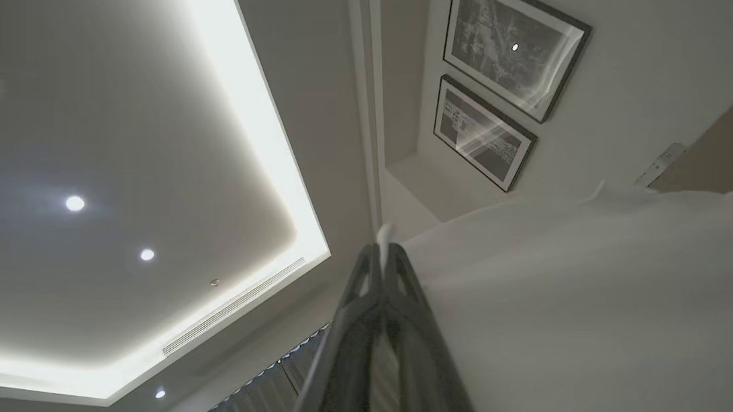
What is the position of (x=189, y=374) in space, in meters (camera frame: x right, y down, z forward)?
(-1.712, 1.627, 3.092)

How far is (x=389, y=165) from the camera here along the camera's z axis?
2363 millimetres

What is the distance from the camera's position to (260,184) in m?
2.235

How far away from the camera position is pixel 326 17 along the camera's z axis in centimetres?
160.8

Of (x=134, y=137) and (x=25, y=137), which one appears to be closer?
(x=25, y=137)

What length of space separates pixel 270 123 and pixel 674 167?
1806mm

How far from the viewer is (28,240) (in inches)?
62.70

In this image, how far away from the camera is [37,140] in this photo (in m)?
1.367

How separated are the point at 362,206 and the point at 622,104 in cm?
210.1

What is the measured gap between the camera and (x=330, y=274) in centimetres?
347.2

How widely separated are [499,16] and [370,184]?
5.163 ft

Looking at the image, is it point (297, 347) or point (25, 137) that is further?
point (297, 347)

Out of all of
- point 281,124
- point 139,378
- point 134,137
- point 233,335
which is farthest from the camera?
point 233,335

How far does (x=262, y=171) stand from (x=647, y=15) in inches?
77.83

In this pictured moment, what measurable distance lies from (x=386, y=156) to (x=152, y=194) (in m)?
1.416

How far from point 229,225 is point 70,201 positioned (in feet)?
2.886

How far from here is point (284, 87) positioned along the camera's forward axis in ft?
5.708

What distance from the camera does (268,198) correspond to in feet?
7.736

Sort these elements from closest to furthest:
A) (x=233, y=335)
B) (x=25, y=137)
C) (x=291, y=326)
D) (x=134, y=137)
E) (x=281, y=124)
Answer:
(x=25, y=137) < (x=134, y=137) < (x=281, y=124) < (x=233, y=335) < (x=291, y=326)

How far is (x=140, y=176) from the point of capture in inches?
68.11

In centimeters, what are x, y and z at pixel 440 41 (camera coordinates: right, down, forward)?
(36.8, -81.4, 164.7)

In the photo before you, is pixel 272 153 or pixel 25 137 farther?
pixel 272 153

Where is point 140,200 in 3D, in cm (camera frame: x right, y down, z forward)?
(-123.9, -2.7, 182.9)
